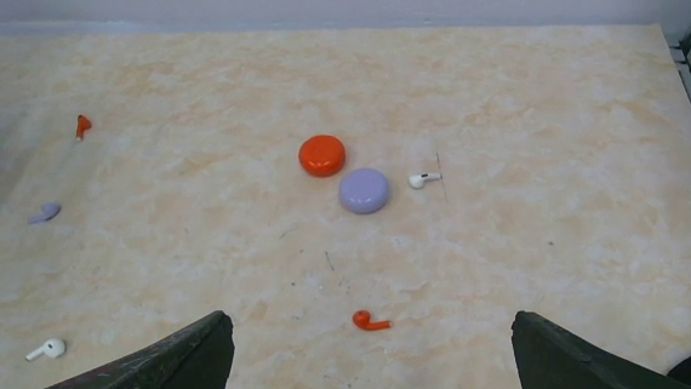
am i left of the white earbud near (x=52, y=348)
no
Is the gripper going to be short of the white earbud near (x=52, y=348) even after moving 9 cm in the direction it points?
yes
